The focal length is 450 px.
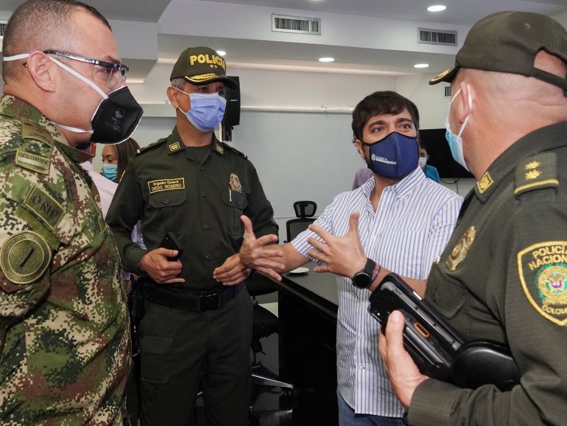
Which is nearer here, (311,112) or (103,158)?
(103,158)

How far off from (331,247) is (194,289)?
0.80 m

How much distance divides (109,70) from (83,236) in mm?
455

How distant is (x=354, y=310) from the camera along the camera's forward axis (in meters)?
1.49

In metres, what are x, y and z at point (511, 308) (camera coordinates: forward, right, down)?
(0.66, 0.33, 0.14)

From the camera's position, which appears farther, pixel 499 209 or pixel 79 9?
pixel 79 9

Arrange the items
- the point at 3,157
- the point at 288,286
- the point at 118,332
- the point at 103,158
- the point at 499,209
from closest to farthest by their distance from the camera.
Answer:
the point at 499,209
the point at 3,157
the point at 118,332
the point at 288,286
the point at 103,158

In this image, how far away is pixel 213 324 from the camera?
6.30ft

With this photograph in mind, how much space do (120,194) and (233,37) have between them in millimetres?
3218

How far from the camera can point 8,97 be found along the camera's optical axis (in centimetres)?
107

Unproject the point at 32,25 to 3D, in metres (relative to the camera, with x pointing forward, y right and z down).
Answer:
(1.08, -0.60, -0.45)

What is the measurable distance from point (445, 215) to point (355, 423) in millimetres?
715

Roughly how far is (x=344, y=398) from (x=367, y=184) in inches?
29.8

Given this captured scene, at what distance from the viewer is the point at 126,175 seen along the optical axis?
2059mm

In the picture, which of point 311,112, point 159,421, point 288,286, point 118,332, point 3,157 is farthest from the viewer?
point 311,112

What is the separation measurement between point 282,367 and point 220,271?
177cm

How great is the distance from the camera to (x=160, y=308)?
1.93m

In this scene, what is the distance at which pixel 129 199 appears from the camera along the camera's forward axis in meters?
2.04

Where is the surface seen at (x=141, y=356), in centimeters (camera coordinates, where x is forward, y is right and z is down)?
(189, -59, 59)

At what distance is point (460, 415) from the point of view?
2.41 ft

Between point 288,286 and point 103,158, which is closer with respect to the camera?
point 288,286

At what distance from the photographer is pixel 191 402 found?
192 cm

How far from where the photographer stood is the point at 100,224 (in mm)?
1101
